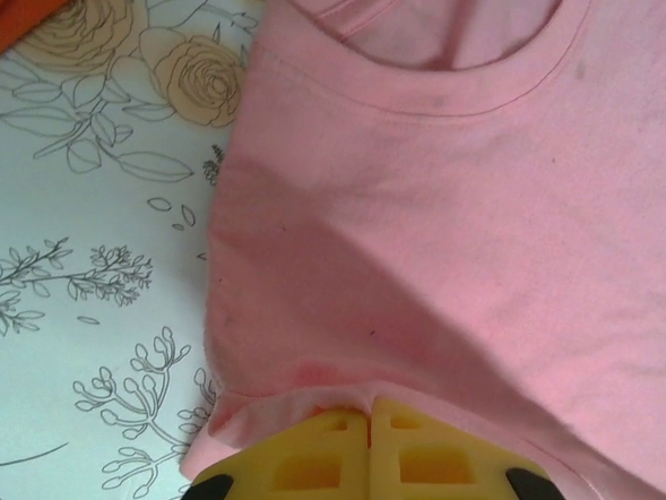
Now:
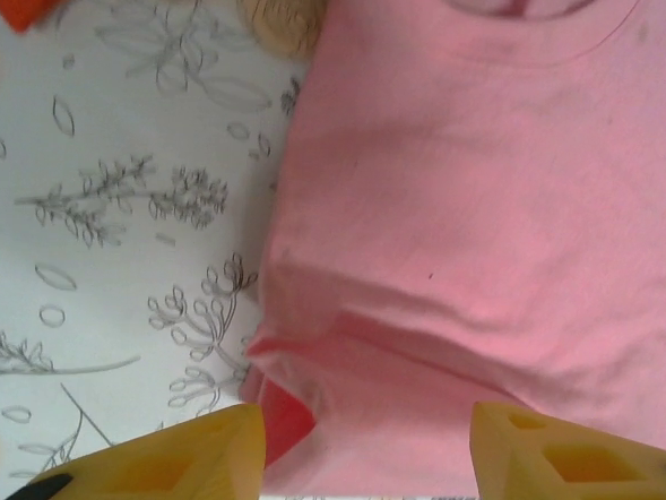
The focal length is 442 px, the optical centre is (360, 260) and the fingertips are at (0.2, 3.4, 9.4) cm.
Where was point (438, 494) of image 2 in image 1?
out of view
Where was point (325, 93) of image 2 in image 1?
[248, 159]
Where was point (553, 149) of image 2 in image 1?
[495, 195]
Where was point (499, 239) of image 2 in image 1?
[445, 288]
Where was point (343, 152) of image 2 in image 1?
[272, 216]
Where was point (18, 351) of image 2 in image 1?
out of view
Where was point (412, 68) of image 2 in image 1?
[338, 128]
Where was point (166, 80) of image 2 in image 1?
[78, 158]
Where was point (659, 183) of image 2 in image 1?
[609, 217]
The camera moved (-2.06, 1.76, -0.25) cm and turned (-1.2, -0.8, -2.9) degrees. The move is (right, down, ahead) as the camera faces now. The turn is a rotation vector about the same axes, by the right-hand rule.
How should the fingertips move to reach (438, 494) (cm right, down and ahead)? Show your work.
In image 1: out of view, so can't triangulate
Estimated depth ≈ 14.8 cm
Right of the camera = (x − centre x) × depth ÷ focal length = (438 − 360) × 14.8 ÷ 442 = 2.6 cm
Down from the camera = (y − centre y) × depth ÷ focal length = (494 − 260) × 14.8 ÷ 442 = 7.8 cm
Offset = (right, down, depth) − fingertips = (2.6, 7.8, 14.8) − (0.2, 3.4, 9.4) = (2.4, 4.4, 5.4) cm
Between the fingers? no
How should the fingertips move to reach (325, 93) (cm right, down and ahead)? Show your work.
In image 1: (248, 159)
Lens distortion: small
Without the rotation = (248, 159) rotated by (1.2, 0.8, 2.9) degrees = (259, 144)
Parallax in x = 259 − 325 = -66 px
Pixels from centre = 259 − 360 = -101 px
Depth = (focal length × move right − pixels from centre × move ahead) ÷ parallax = (442 × (-2.06) − (-101) × (-0.25)) ÷ (-66) = (-910.52 − 25.25) ÷ (-66) = -935.77 ÷ (-66) = 14.2 cm
Right of the camera = (x − centre x) × depth ÷ focal length = (325 − 360) × 14.2 ÷ 442 = -1.1 cm
Down from the camera = (y − centre y) × depth ÷ focal length = (93 − 260) × 14.2 ÷ 442 = -5.4 cm
Offset = (right, down, depth) − fingertips = (-1.1, -5.4, 14.2) − (0.2, 3.4, 9.4) = (-1.3, -8.8, 4.8) cm
Between the fingers? no
